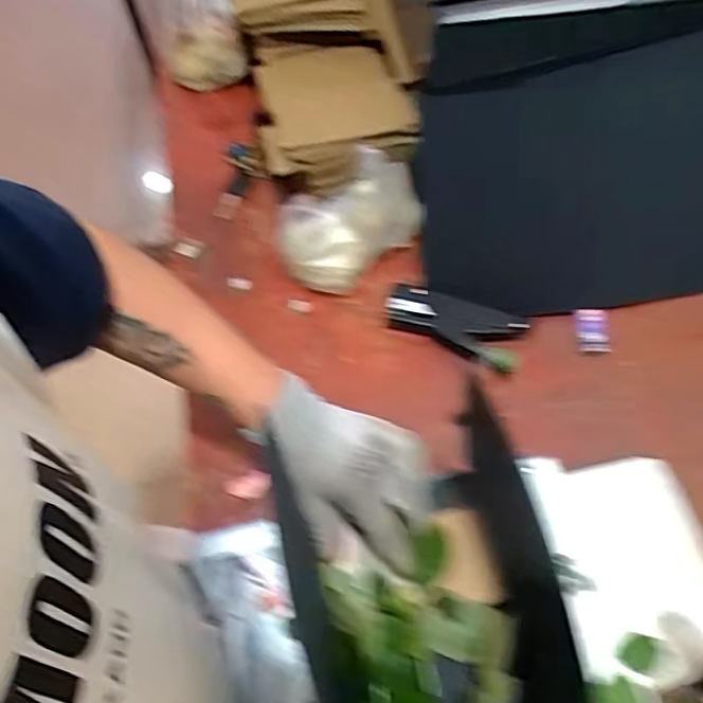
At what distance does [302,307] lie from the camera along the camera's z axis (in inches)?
27.35

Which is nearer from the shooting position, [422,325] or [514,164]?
[422,325]

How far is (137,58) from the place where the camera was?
5.206 feet

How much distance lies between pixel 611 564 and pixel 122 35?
5.308 feet

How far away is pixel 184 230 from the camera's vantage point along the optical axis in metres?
0.79

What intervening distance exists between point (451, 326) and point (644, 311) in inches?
8.35

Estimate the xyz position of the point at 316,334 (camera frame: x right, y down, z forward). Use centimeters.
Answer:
(-3.9, -1.9, 68.4)

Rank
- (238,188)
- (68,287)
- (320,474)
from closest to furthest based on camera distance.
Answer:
(68,287) < (320,474) < (238,188)

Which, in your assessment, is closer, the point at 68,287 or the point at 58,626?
the point at 58,626

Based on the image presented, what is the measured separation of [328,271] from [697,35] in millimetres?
447

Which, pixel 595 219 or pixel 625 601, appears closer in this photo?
pixel 625 601

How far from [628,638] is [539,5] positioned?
593mm

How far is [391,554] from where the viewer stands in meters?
0.47

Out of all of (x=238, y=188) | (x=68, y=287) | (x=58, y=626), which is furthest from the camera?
(x=238, y=188)

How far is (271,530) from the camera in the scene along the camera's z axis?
1.810ft

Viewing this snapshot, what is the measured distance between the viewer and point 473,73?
26.85 inches

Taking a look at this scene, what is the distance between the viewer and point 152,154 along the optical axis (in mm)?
1921

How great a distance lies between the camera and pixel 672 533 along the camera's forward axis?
0.53 meters

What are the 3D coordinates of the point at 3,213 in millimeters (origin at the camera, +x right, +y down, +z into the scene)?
(-182, -72, 324)

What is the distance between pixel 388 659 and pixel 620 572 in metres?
0.21

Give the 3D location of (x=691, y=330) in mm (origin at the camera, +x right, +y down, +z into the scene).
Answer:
(362, -22, 658)

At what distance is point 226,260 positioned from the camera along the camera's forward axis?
72.5cm

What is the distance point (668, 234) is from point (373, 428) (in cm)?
67.0
